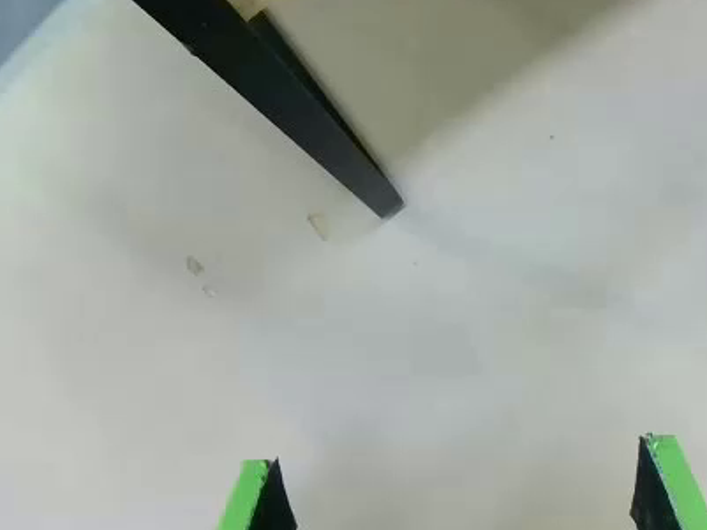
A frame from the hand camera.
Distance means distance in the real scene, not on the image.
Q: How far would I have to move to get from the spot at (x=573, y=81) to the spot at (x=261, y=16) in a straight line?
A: 14.3 centimetres
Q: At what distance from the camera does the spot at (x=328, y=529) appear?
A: 24.3 centimetres
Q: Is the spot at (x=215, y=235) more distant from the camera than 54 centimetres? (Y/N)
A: N
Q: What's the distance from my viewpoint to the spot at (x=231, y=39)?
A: 11.2 centimetres
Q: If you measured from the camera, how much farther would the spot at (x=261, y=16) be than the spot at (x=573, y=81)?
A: 4.1 centimetres
